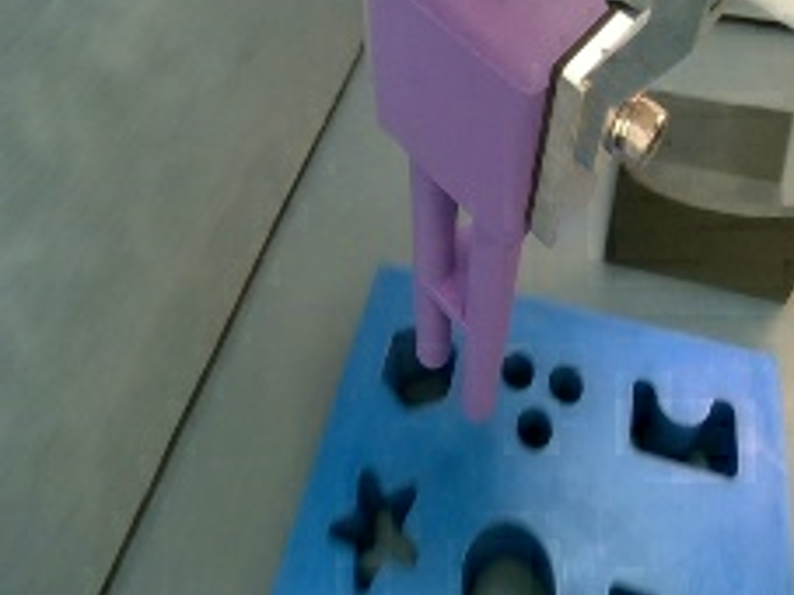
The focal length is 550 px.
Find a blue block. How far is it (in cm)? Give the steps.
Position in the image: (638, 470)
Edges: (316, 474), (785, 474)
Size in the image = 785 - 316 = 469 px
Real size ≈ 23.1 cm
Distance from the camera = focal length · real size / size in the image = 550 · 23.1 / 469 = 27.1 cm
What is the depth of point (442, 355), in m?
0.234
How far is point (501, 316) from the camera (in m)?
0.180
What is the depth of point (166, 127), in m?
0.353
